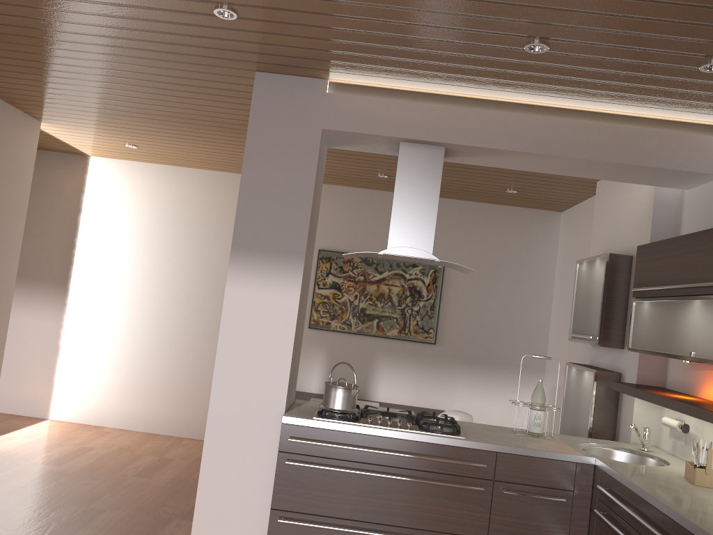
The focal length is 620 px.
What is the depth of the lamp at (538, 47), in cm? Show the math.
Endpoints: (524, 47), (549, 47)
Real span ≈ 10.7 cm
Apparent span = 549 − 524 = 25 px
Distance from the camera = focal length × real span ÷ apparent span = 620 × 10.7 ÷ 25 = 265.4 cm
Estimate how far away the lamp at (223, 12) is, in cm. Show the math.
Endpoints: (218, 6), (233, 20)
Real span ≈ 8.9 cm
Apparent span = √((233 − 218)² + (20 − 6)²) = 21 px
Distance from the camera = focal length × real span ÷ apparent span = 620 × 8.9 ÷ 21 = 262.8 cm
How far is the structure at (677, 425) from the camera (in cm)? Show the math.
Endpoints: (661, 420), (689, 429)
Real span ≈ 15.7 cm
Apparent span = √((689 − 661)² + (429 − 420)²) = 29 px
Distance from the camera = focal length × real span ÷ apparent span = 620 × 15.7 ÷ 29 = 335.7 cm
